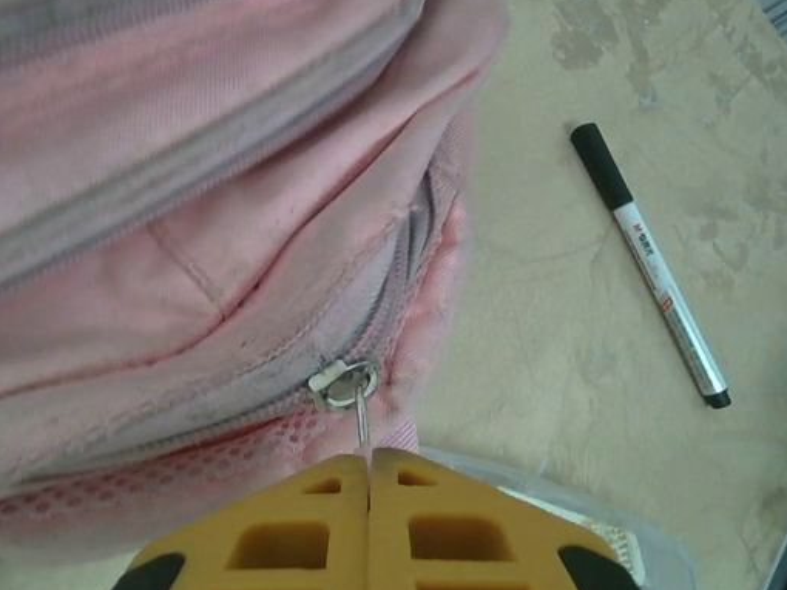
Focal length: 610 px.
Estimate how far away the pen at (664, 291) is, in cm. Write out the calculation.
True size ≈ 14.5 cm
Edge pixels: (580, 126), (723, 407)
Size in the image = √((723 - 580)² + (407 - 126)²) = 315 px
Distance from the camera = focal length · true size / size in the image = 610 · 14.5 / 315 = 28.1 cm
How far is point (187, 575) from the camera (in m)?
0.061
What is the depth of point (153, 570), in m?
0.061
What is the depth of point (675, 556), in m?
0.226
